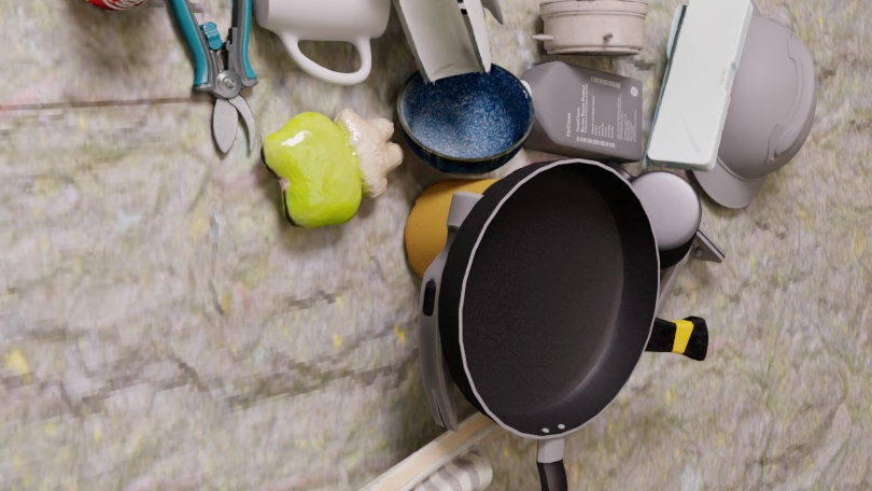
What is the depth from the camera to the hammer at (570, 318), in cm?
81.1
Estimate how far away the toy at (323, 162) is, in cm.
77.3
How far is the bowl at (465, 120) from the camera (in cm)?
83.9
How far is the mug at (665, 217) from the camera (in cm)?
96.0
